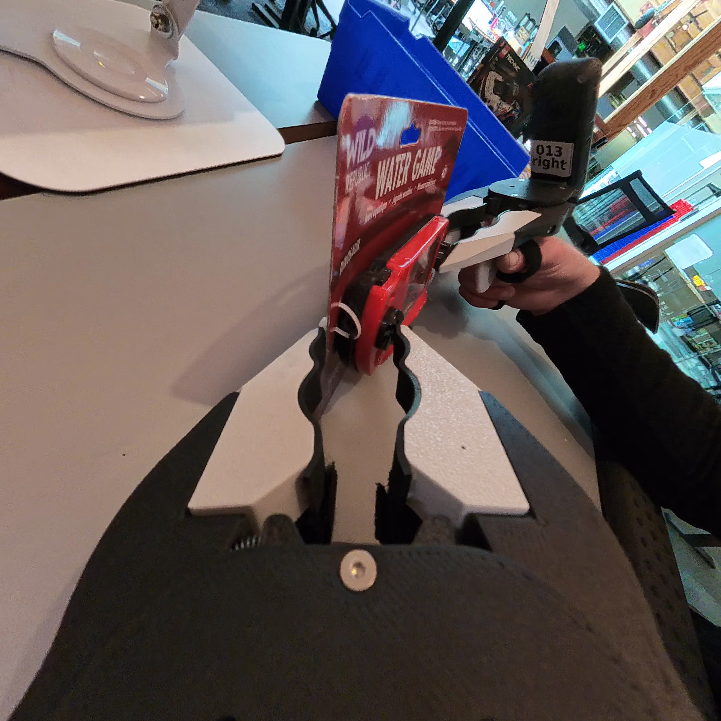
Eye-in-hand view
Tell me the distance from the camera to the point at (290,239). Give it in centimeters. around 24.6 cm
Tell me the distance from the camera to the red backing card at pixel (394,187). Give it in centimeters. around 13.6 cm
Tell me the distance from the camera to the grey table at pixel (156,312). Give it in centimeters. around 16.3 cm
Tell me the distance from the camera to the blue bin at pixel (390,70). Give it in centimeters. around 33.6 cm
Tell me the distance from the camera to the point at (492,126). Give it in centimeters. around 48.4 cm
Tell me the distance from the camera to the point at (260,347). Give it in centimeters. around 18.8 cm
